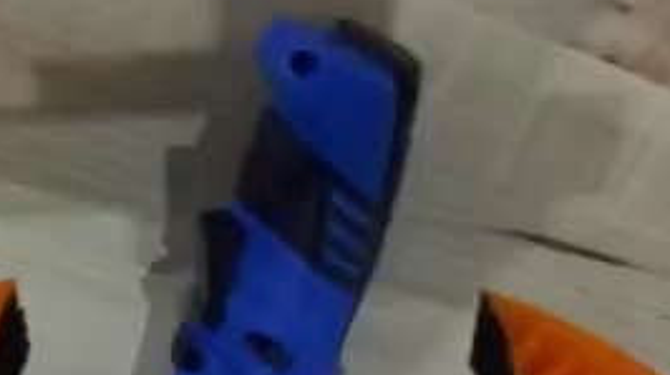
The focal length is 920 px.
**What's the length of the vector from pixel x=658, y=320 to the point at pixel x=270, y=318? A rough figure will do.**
about 16 cm

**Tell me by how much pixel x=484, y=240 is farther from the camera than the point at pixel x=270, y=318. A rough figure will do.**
about 6 cm

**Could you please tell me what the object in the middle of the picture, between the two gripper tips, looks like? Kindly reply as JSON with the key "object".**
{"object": "a blue and black handheld tool, resembling a utility knife"}

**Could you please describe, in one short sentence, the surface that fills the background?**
It is a pale, greyish surface that looks like wood, with shadows across it.

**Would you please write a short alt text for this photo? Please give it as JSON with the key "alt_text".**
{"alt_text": "Blurry close-up of a blue and black handheld tool on a pale surface, with orange and black gripper tips at the lower edges."}

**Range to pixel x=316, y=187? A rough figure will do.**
about 23 cm

